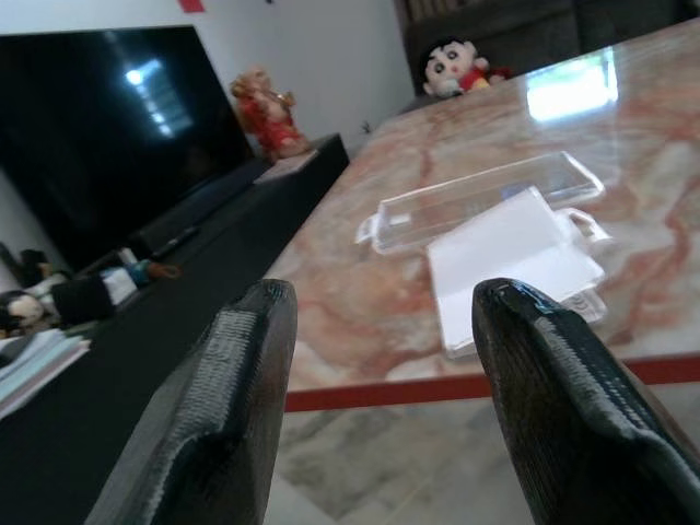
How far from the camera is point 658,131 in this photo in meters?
0.435

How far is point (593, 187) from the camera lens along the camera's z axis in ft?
1.228

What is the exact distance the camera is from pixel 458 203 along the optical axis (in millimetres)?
440

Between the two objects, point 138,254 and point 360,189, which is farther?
point 138,254

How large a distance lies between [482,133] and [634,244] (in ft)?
1.340

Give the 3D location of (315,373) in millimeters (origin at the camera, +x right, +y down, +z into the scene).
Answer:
(-24, 72, 289)

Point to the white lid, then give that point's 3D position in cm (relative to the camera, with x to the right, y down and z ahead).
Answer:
(515, 257), at (10.1, -0.3, 27.6)

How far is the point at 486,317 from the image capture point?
0.094m

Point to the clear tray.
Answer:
(481, 197)

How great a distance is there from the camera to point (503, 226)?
12.17 inches

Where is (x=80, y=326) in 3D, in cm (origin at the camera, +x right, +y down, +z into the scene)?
(-53.7, 12.8, 87.8)

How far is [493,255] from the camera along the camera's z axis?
0.284 meters

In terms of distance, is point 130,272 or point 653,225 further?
point 130,272

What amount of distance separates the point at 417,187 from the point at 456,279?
26.8 centimetres

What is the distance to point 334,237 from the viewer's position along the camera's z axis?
0.488m

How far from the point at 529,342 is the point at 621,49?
102.8 centimetres

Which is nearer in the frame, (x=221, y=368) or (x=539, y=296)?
(x=221, y=368)

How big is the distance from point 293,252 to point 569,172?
29.1cm

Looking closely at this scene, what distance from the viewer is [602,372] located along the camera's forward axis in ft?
0.199
